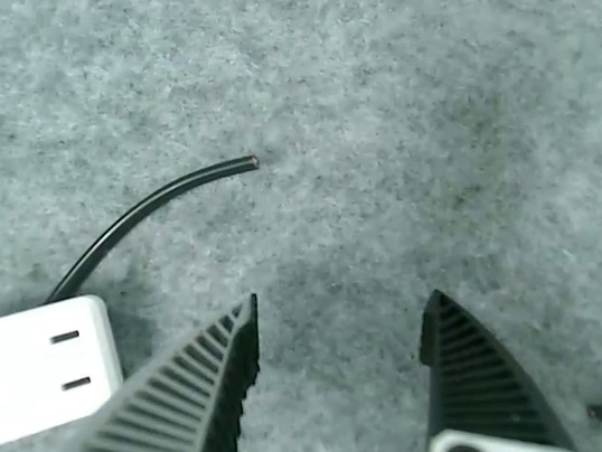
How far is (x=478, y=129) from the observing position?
0.146 m

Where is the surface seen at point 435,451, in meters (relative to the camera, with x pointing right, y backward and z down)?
(0.020, -0.074, 0.033)

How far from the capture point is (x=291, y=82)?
0.147 metres

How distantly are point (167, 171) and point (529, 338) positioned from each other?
112 mm

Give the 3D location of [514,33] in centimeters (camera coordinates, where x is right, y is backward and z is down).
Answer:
(6.3, -14.9, -5.7)

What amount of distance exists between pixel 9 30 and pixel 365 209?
0.375ft

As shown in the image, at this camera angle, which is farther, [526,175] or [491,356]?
[526,175]

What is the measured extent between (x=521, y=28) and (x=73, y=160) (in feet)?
0.445

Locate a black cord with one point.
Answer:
[146, 210]

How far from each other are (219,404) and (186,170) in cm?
7.3

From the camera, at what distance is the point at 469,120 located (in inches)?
5.77

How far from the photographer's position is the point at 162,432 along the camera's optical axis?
82mm

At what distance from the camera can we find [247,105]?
146 mm

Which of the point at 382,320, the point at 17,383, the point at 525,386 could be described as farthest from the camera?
the point at 382,320

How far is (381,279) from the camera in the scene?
0.141 meters

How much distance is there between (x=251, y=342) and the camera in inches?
4.59

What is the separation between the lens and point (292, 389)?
13.7cm

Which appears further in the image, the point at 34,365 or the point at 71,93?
the point at 71,93
